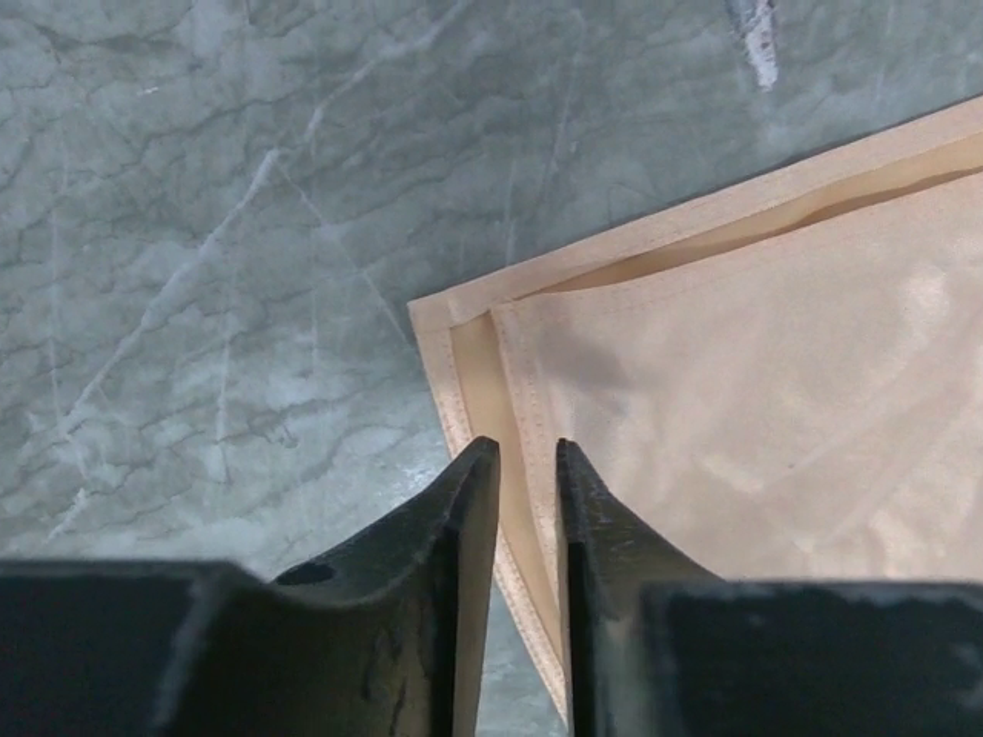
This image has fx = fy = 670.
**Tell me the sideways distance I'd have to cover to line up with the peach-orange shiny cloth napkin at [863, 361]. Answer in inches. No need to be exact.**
From here, 4 in right.

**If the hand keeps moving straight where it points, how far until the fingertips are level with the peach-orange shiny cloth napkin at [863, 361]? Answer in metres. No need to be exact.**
0.04 m or so.

